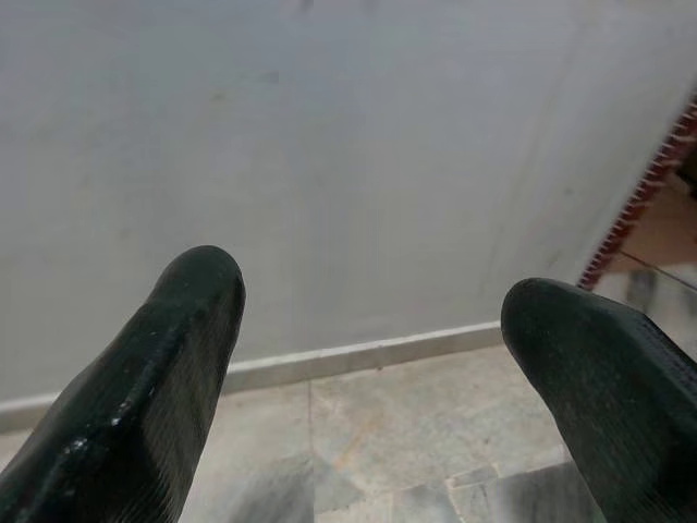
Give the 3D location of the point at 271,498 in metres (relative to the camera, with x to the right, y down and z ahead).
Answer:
(-0.140, 0.427, 0.794)

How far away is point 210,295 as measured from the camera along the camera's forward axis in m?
0.081

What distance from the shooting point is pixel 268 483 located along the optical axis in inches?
32.00

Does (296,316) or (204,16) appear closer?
(204,16)

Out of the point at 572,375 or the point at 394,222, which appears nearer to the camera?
the point at 572,375

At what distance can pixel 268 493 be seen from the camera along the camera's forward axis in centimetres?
80.1

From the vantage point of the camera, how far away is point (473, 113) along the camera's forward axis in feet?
2.250

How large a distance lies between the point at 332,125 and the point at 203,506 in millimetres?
678

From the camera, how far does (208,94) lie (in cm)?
55.1

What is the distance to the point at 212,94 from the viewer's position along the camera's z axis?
1.813 feet

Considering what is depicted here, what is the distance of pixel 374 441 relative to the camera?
0.889 meters

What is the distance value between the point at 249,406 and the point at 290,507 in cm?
21.2

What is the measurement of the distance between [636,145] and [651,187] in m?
0.106

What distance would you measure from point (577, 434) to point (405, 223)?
719 mm

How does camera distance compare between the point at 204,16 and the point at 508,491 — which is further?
the point at 508,491

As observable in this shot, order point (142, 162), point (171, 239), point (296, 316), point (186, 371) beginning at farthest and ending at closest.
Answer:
point (296, 316) > point (171, 239) > point (142, 162) > point (186, 371)

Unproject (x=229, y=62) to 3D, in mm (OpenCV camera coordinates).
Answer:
(-146, -240, 535)

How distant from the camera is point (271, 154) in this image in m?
0.627

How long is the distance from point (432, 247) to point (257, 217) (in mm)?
344

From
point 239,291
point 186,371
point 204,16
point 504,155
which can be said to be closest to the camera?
point 186,371

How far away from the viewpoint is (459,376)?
1026mm

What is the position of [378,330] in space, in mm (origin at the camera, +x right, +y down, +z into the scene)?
(62, 151, 958)

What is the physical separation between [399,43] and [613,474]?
1.979 ft
